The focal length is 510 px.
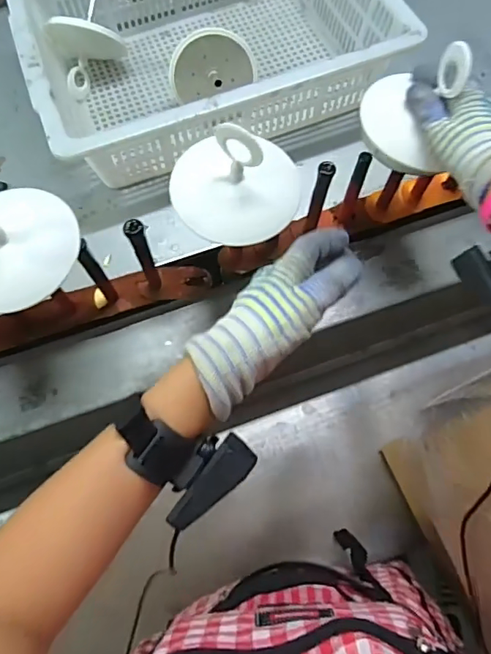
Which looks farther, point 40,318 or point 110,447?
point 40,318

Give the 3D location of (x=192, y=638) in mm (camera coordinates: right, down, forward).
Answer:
(-36, 202, 362)

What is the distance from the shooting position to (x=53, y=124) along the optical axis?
0.57 metres

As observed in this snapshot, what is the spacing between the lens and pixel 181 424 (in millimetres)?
339

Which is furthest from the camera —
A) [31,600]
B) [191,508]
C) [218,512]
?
[218,512]

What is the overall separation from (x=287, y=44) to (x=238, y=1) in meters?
0.13

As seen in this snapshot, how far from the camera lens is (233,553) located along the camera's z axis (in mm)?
755

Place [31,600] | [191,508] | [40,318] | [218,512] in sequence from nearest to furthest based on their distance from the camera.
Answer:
[31,600]
[191,508]
[40,318]
[218,512]

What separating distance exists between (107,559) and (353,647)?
15.5cm

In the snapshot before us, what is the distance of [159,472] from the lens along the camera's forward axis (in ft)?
1.13

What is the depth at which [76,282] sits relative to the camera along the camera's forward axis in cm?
59.3

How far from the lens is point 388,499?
29.75 inches

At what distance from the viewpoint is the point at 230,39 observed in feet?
2.14

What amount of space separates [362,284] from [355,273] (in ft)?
0.93

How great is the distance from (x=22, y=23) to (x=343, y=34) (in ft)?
1.54

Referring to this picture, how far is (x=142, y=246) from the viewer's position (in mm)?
537

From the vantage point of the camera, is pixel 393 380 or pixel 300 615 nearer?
pixel 300 615

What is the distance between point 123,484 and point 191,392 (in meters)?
0.07

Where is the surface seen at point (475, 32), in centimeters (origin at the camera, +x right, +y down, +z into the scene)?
(50.2, -64.4, 104.5)

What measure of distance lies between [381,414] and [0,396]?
1.727ft

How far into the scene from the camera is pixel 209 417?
35.2 cm

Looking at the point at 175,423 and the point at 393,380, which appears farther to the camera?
the point at 393,380

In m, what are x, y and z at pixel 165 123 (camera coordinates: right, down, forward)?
(-0.095, -0.241, 0.569)
